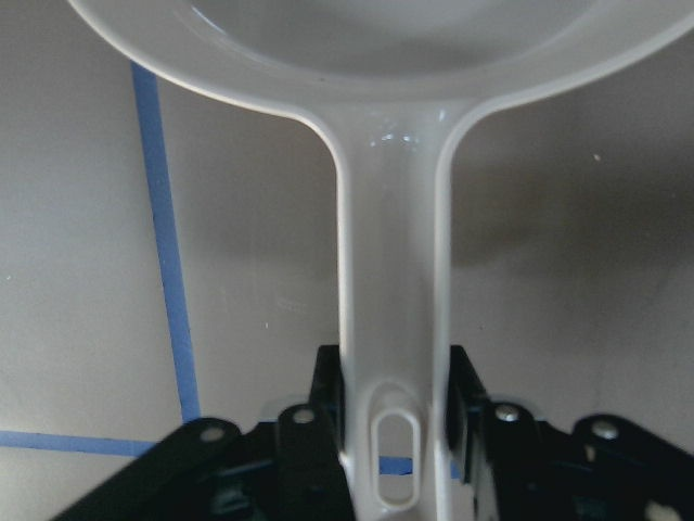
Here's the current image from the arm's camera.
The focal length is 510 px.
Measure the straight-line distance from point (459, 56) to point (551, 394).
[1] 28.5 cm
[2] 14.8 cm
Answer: [2]
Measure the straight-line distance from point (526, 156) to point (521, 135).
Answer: 0.9 cm
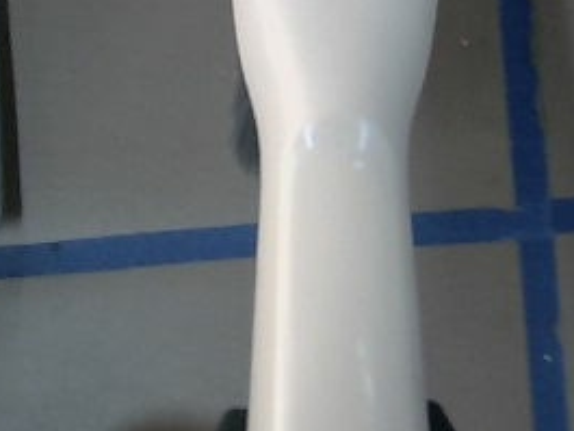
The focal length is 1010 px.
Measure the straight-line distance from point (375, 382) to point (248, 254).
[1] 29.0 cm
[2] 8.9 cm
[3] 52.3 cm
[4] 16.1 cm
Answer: [4]
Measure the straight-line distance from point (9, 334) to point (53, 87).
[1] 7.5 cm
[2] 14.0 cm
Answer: [1]
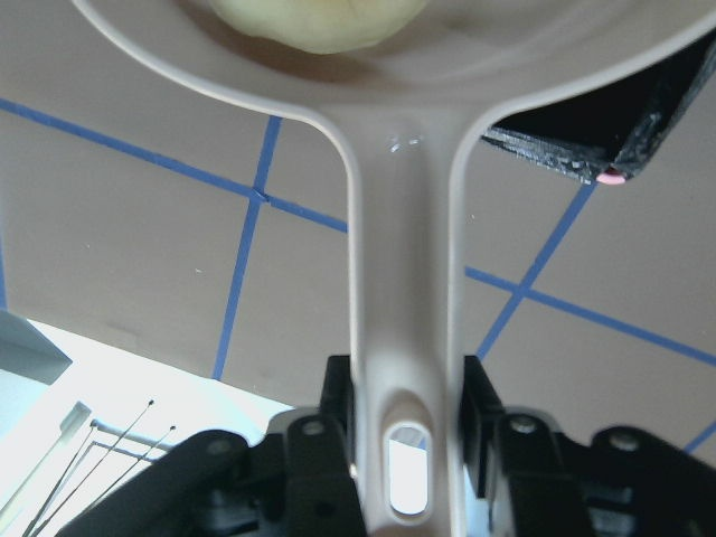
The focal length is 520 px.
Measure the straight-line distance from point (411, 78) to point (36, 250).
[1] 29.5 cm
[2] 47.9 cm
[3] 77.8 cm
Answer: [2]
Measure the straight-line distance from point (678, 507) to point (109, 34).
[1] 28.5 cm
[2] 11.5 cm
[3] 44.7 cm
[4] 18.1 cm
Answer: [4]
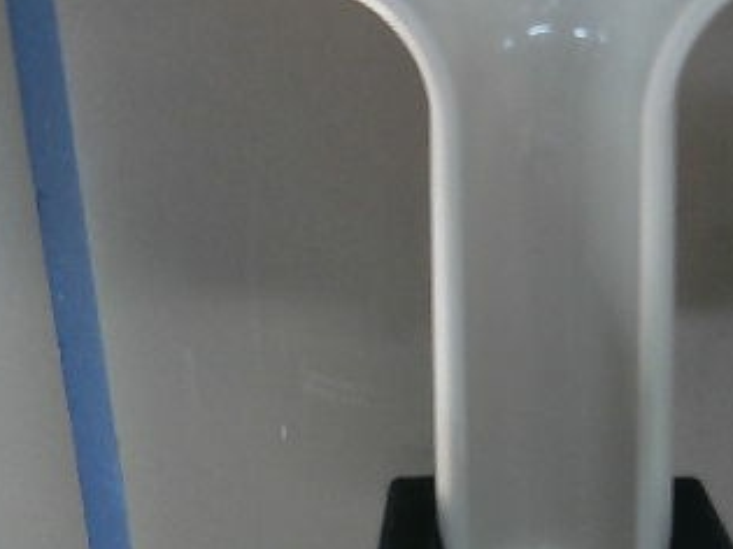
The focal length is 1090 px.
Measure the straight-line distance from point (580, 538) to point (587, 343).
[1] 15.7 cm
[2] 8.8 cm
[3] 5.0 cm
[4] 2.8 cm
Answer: [4]
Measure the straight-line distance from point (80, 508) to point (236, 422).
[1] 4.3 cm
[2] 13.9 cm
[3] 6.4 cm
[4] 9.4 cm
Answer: [1]
